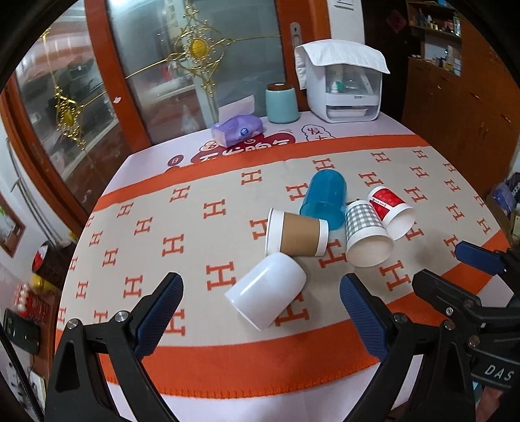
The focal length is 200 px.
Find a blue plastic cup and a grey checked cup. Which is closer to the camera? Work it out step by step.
Blue plastic cup: at (325, 199), depth ≈ 28.4 cm
Grey checked cup: at (366, 234), depth ≈ 22.6 cm
Depths: 22.6 < 28.4
Closer: grey checked cup
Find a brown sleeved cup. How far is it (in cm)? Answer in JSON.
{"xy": [297, 233], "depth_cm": 25.5}
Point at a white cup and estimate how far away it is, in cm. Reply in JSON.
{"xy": [266, 294], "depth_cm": 21.3}
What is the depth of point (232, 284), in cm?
28.0
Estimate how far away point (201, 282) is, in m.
0.29
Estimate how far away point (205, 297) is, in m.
0.27
